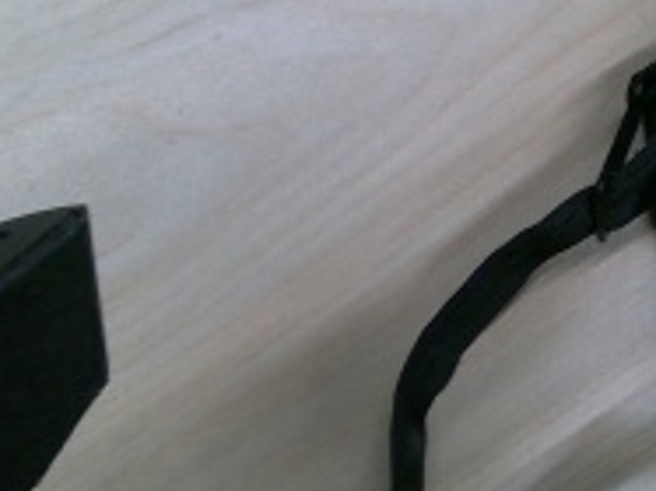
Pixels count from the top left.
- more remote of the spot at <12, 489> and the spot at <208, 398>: The spot at <208, 398>
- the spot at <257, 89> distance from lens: 14.5 cm
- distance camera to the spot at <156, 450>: 13.9 cm
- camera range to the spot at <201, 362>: 14.0 cm
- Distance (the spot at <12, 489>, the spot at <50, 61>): 9.1 cm
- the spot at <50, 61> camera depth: 14.6 cm
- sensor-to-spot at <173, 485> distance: 13.8 cm
